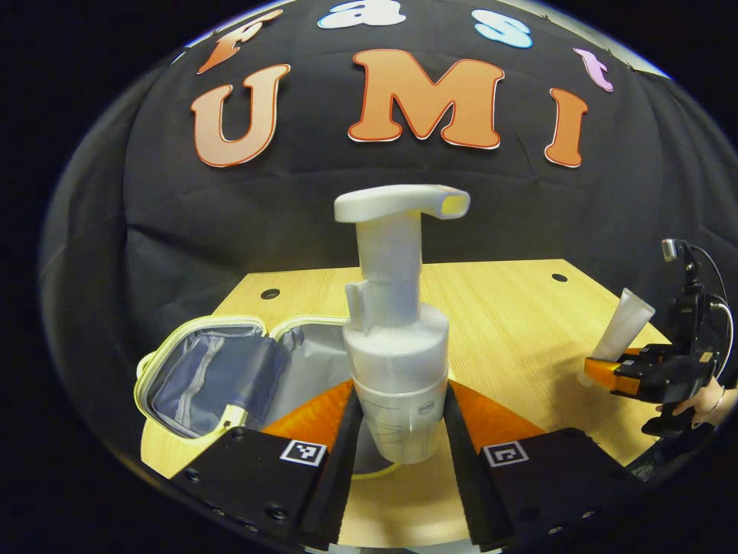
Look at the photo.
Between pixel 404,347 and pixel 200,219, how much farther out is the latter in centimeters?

Around 51.2 centimetres

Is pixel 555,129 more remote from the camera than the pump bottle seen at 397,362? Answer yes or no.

Yes

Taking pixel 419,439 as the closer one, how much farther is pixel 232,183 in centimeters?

Around 44.4 centimetres

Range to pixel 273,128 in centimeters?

Around 44.7 centimetres

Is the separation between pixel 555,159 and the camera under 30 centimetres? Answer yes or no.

No

